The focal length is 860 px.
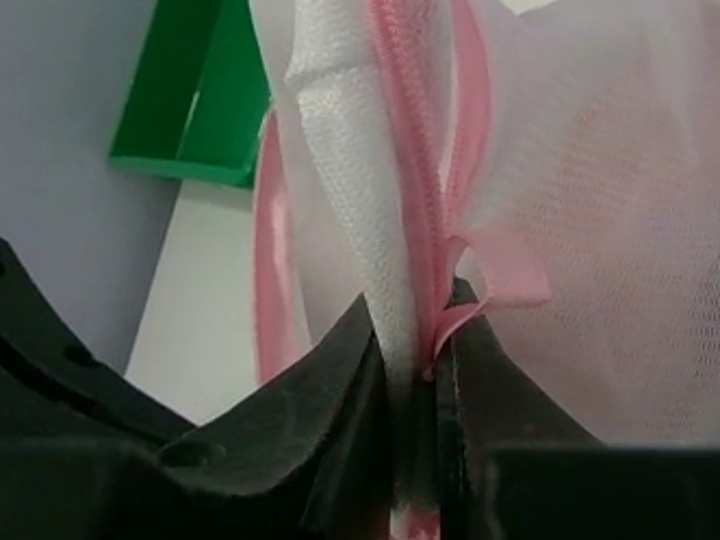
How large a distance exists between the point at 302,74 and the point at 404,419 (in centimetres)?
4.8

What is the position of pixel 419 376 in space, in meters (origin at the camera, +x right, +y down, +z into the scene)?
(0.008, 0.014, 0.112)

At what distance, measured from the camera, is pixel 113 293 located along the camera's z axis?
0.829m

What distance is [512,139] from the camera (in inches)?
6.73

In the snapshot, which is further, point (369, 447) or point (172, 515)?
point (369, 447)

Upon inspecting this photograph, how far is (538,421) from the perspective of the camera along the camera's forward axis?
0.275 ft

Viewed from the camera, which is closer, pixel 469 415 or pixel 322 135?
pixel 469 415

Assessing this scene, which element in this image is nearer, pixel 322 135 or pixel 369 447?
pixel 369 447

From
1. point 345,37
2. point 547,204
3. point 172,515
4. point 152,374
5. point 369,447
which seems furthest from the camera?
point 152,374

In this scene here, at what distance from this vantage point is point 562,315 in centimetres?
16.8

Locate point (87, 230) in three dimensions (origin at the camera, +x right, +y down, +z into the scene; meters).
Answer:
(-0.248, -0.037, 0.811)

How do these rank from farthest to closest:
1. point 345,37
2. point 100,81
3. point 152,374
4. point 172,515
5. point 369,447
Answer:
1. point 100,81
2. point 152,374
3. point 345,37
4. point 369,447
5. point 172,515

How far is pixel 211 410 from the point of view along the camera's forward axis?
0.613 m

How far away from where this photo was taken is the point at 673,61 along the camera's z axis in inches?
7.92

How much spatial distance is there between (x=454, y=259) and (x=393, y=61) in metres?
0.031

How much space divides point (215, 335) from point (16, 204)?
10.34 inches

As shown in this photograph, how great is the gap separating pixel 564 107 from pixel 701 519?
16.0cm

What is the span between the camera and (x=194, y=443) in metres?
0.081

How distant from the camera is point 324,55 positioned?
113 mm

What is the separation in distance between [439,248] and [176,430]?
0.095 meters

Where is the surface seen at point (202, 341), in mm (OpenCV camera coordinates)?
(-116, 53, 663)

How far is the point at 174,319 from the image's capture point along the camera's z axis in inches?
28.76

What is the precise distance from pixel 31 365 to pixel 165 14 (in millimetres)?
665
